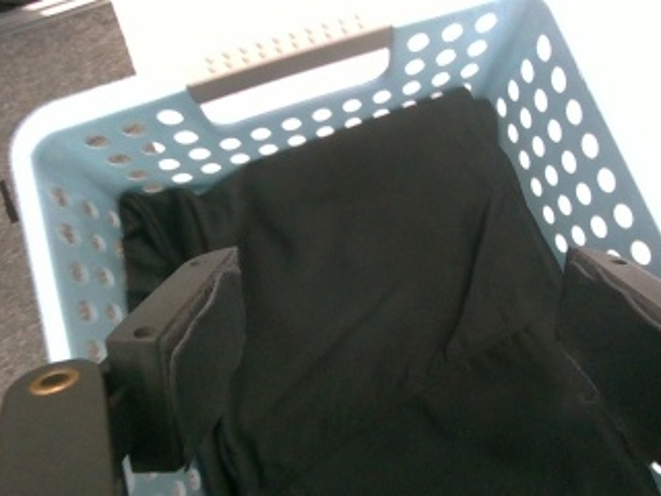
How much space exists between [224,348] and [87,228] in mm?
120

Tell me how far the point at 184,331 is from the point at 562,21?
6.80 inches

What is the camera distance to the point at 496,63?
20.5 centimetres

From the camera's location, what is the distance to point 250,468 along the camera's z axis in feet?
0.633

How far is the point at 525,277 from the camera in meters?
0.211

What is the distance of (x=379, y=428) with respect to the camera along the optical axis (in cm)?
19.9

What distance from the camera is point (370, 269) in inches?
8.38

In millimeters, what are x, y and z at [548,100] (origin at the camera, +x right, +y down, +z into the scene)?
(92, -62, 183)

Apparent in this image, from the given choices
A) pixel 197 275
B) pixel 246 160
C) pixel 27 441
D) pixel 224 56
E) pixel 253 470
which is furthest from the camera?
pixel 246 160

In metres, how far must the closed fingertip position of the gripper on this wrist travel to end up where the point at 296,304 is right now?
0.105

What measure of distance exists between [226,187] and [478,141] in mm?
127

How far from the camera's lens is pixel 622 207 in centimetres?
16.0

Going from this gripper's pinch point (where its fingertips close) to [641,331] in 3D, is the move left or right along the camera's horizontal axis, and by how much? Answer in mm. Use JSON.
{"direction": "right", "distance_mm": 34}

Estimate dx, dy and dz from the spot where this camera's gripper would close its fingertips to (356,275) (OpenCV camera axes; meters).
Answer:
(-0.005, 0.007, 0.101)

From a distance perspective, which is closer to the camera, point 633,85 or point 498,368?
point 498,368

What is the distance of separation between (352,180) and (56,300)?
0.432 feet

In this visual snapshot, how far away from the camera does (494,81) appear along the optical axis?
8.47 inches

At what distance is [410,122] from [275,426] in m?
0.156

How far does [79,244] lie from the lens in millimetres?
171

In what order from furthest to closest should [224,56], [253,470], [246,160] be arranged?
1. [246,160]
2. [253,470]
3. [224,56]

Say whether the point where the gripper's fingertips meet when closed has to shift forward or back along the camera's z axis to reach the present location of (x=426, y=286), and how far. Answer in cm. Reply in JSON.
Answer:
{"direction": "forward", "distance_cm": 10.0}

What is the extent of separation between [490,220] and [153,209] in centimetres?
16.0

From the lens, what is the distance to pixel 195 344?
76 mm

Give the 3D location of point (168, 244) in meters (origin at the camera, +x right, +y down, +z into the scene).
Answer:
(-0.073, -0.001, 0.206)

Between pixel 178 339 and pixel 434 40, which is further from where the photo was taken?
pixel 434 40

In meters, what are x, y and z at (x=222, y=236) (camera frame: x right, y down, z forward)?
(-0.050, -0.005, 0.213)

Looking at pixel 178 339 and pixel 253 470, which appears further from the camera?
pixel 253 470
